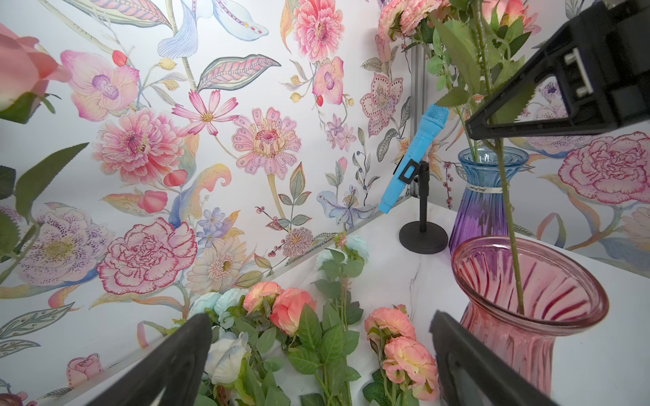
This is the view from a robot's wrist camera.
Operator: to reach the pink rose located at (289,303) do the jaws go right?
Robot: No
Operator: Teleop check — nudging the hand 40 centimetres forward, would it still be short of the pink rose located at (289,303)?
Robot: No
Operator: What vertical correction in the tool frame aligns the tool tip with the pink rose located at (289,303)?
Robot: Down 21.9 centimetres
